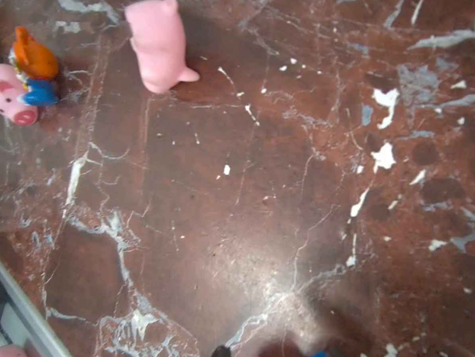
Listing the pink pig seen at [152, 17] and the orange-hat figurine by position from left to right, someone accidentally reversed the order. Which ended up first, the orange-hat figurine or the pink pig? Answer in JSON.
Answer: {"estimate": "the pink pig"}
If a sensor reports each object's distance from the lens in meters, which reading would be higher, the pink pig or the orange-hat figurine? Answer in JSON.
Answer: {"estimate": "the orange-hat figurine"}
Considering only the orange-hat figurine and the pink pig, is the pink pig in the foreground or the background? Answer in JSON.
Answer: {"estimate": "the foreground"}
If the pink pig slides left in the image, does the sideways gap between it and the orange-hat figurine get smaller? Answer in JSON.
Answer: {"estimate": "yes"}
